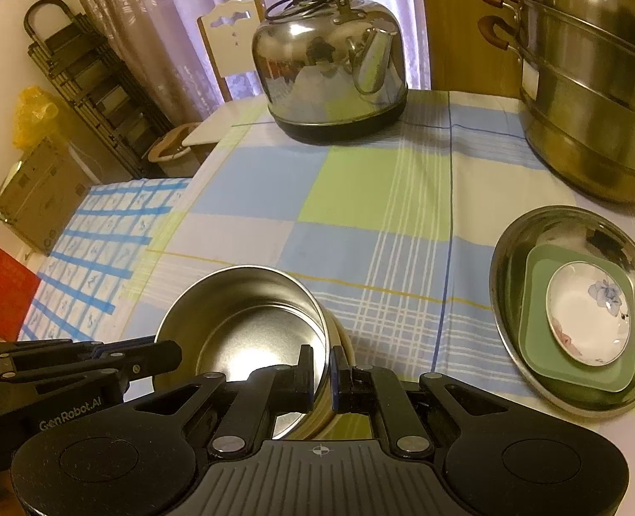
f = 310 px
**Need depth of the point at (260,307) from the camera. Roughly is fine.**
20 centimeters or so.

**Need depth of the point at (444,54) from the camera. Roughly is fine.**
42 centimeters or so.

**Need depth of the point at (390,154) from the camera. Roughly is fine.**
40 centimeters or so.

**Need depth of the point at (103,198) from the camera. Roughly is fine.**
112 centimeters or so.

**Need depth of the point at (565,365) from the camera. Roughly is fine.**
19 centimeters or so.

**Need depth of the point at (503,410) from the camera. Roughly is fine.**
6 centimeters or so.

